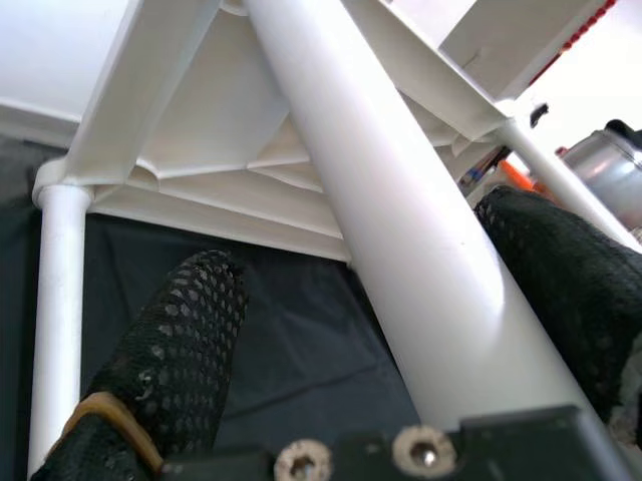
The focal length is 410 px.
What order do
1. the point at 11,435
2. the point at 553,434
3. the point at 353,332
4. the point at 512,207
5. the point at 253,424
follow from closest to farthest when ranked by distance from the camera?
the point at 553,434
the point at 512,207
the point at 11,435
the point at 253,424
the point at 353,332

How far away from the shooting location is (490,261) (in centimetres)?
8.1

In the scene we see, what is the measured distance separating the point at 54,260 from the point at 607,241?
0.359 metres

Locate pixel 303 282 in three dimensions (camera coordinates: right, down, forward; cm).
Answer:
(-2.5, 6.6, 56.0)

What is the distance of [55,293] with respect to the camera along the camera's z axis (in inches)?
11.97

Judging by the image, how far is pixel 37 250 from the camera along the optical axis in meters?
0.347

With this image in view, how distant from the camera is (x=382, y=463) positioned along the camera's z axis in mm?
52

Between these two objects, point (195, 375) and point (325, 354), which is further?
point (325, 354)

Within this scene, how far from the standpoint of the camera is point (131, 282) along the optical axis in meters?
0.384

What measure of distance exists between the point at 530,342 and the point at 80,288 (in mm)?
346

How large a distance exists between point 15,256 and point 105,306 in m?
0.081

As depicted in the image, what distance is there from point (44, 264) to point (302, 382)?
0.904 ft

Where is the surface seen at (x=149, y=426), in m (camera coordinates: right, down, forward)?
(-0.025, 0.028, 0.058)

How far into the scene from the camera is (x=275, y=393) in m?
0.415

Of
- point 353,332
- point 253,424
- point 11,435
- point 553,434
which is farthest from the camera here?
point 353,332

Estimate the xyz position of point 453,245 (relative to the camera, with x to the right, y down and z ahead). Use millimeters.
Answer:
(28, 2, 85)

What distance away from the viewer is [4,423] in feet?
0.857

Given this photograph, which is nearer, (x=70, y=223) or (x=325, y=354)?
(x=70, y=223)

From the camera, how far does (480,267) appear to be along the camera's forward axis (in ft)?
0.263

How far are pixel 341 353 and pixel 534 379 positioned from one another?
1.546 feet

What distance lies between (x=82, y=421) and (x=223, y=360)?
0.024 metres

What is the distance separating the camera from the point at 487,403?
0.226 feet

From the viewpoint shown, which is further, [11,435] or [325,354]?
[325,354]
